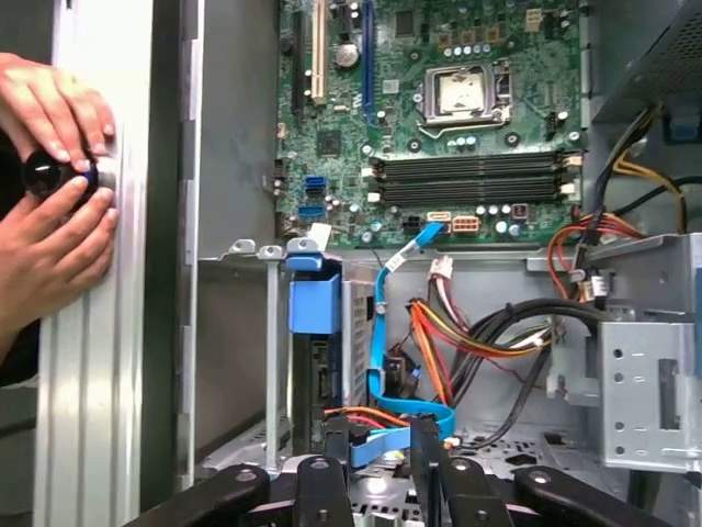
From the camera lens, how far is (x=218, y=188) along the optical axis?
0.298 metres

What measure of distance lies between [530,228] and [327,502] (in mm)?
291

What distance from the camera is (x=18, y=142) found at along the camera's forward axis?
1.333 ft

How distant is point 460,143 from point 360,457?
0.264 metres

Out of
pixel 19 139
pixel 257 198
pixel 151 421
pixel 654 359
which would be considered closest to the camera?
pixel 654 359

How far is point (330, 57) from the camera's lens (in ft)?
1.238

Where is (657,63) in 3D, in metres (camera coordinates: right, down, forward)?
(0.177, -0.118, 0.247)

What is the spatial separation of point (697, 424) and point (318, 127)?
32.4cm

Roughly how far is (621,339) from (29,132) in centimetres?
49.8

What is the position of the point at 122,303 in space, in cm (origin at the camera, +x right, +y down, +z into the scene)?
(-23.1, 3.5, 43.6)

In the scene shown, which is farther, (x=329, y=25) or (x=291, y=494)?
(x=329, y=25)

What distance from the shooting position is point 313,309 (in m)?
0.222

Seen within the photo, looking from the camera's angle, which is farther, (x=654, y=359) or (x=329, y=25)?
(x=329, y=25)

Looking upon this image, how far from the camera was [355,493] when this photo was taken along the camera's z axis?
8.74 inches

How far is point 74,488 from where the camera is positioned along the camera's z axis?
17.15 inches

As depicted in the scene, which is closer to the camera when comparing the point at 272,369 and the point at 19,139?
the point at 272,369

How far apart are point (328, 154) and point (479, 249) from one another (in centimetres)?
15.0

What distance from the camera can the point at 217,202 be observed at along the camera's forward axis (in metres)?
0.297

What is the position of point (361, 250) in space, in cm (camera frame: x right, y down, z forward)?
(0.9, -1.5, 36.5)

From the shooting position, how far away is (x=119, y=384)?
1.426 ft

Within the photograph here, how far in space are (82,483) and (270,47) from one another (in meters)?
0.462

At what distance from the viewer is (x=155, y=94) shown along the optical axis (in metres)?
0.231

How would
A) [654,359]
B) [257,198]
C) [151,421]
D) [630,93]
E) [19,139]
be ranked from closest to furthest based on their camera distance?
[654,359]
[151,421]
[630,93]
[257,198]
[19,139]
